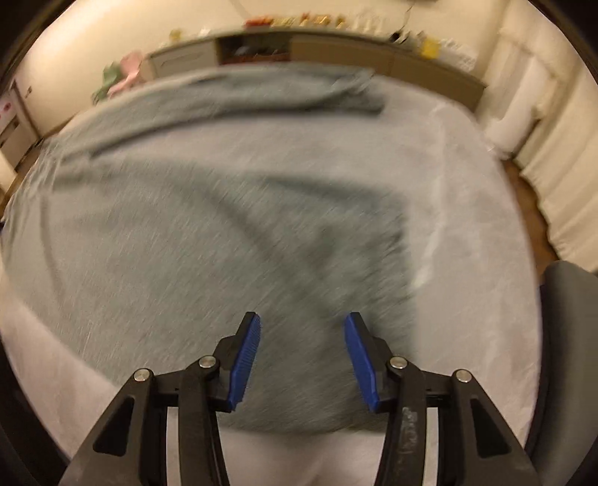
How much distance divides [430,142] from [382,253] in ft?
0.626

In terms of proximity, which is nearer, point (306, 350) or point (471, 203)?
point (306, 350)

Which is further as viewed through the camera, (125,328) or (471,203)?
(471,203)

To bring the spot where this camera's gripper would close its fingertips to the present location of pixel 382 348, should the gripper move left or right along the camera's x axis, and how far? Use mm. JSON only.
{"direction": "right", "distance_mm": 32}

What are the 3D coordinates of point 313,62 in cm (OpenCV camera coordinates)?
(6.5, -111.1, 96.0)

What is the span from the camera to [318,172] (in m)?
0.193

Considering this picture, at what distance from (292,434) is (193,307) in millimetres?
103

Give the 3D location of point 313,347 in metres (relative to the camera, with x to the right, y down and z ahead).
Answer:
(0.007, 0.054, 0.130)

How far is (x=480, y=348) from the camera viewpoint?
125 millimetres

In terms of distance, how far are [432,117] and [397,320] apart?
32.4 centimetres

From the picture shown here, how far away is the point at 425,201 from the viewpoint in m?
0.183

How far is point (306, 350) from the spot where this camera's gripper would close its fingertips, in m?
0.019

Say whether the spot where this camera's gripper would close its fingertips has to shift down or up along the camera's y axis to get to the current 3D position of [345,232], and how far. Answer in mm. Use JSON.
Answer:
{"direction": "up", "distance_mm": 54}

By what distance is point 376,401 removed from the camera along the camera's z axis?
0.208 feet

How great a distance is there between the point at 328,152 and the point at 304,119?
69mm

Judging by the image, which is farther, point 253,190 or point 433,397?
point 253,190

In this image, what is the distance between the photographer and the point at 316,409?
0.371 ft

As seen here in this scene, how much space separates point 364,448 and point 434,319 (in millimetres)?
99

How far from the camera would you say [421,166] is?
0.205m

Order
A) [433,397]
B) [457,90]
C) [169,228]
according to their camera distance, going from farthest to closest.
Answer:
[457,90], [169,228], [433,397]

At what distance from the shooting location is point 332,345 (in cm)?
13.0

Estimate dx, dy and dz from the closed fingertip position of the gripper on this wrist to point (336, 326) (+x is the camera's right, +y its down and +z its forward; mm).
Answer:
(20, 6, 6)

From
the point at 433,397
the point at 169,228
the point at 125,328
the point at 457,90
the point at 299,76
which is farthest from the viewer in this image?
the point at 457,90

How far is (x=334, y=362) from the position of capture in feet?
0.412

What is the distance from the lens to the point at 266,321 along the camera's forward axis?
13.7 cm

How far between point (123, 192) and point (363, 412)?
29.5 cm

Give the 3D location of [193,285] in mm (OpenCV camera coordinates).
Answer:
(-75, 20, 146)
